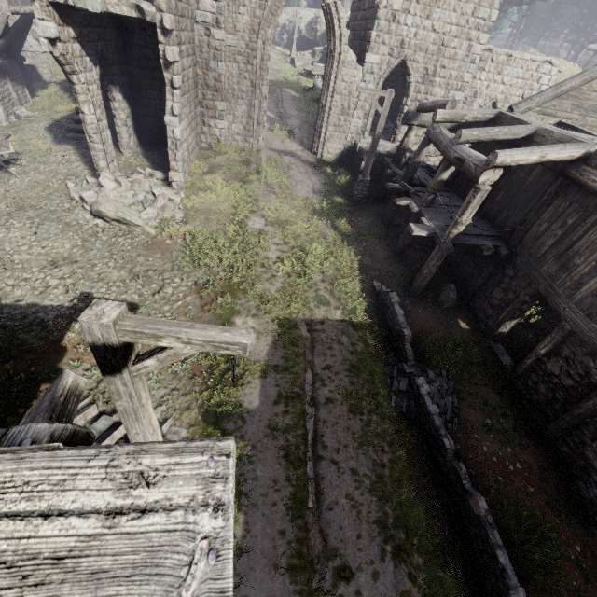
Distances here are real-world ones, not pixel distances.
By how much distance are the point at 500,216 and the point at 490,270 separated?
6.11 feet

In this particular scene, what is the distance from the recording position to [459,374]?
8891 millimetres

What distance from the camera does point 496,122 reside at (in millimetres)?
10906

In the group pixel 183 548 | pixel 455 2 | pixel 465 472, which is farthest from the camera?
pixel 455 2

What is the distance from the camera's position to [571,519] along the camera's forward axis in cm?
652

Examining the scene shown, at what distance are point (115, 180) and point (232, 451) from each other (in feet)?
46.6

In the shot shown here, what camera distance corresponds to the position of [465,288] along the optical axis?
11422 millimetres

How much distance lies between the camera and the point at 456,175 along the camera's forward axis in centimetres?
1273

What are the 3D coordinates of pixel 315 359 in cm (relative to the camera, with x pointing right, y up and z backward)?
(48, -171, -834)

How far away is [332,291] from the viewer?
10328mm

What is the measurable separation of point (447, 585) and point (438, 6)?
2154 cm

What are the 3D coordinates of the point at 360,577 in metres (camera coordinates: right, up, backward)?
(1.10, -4.94, -5.27)

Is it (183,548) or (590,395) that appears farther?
(590,395)

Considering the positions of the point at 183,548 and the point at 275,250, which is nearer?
the point at 183,548

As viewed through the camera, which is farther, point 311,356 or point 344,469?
point 311,356

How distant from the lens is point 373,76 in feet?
52.0

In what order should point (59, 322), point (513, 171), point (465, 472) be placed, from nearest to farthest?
point (465, 472) < point (59, 322) < point (513, 171)

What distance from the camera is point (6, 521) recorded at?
825 millimetres

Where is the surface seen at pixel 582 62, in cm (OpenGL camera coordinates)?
(5130, 4254, -5391)

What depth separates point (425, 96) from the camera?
16.7 meters

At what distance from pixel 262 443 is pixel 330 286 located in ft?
18.6

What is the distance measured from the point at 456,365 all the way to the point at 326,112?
14934 mm

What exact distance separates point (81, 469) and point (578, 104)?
54.9 ft
